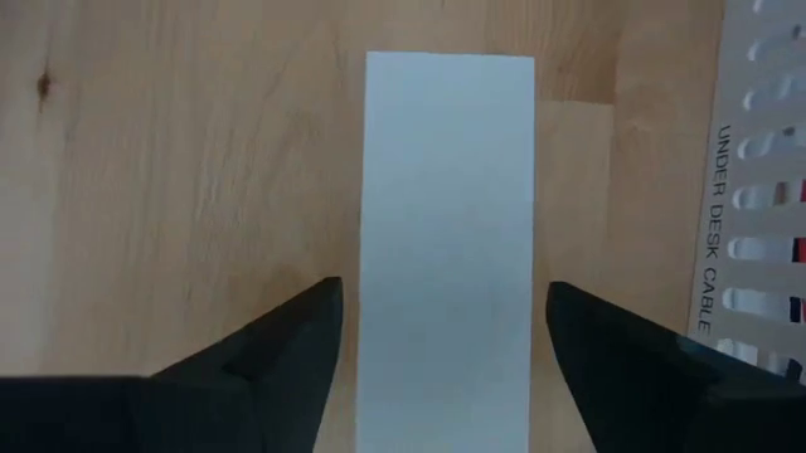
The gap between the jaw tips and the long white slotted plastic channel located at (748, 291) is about 3 inches.
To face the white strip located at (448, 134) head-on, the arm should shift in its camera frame up.
